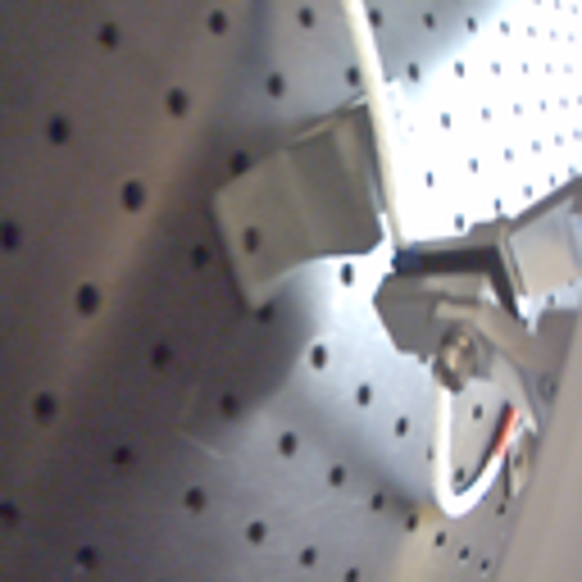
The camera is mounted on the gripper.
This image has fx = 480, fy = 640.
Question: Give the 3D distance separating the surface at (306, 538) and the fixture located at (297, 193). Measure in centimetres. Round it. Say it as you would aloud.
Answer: Nine centimetres

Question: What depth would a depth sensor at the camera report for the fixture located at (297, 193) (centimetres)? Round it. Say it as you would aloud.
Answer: Fifteen centimetres

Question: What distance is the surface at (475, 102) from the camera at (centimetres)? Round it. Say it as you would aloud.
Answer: Twenty-one centimetres

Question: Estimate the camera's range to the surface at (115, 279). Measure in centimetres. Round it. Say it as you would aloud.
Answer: Twelve centimetres

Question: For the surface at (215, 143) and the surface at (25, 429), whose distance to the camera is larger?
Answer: The surface at (215, 143)

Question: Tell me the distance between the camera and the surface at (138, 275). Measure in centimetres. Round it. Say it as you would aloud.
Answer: Thirteen centimetres

